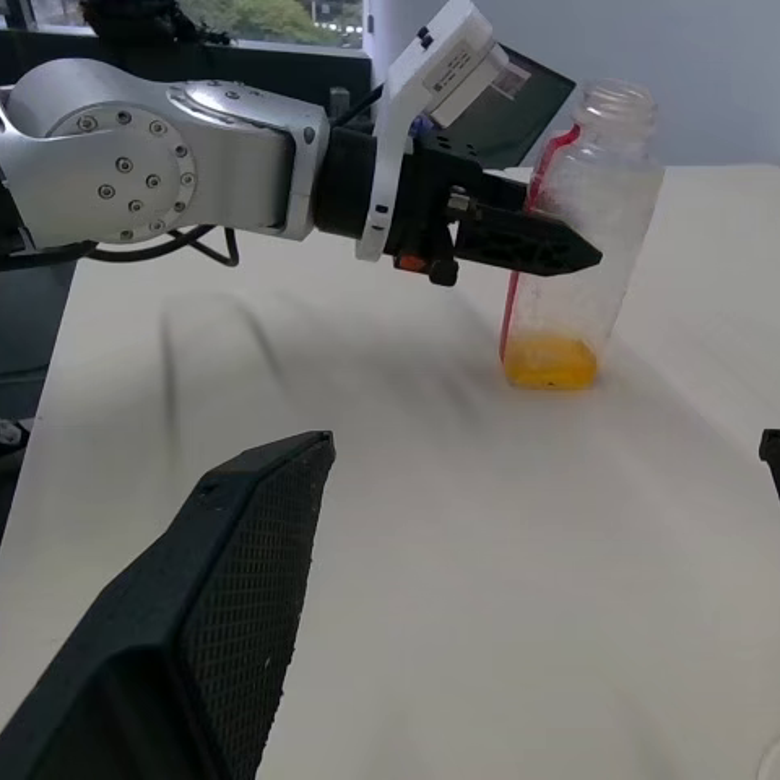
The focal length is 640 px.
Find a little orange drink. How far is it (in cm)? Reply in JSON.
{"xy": [550, 363], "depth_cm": 36.9}
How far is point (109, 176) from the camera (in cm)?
25.4
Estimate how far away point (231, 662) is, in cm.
6.6
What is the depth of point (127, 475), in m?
0.283
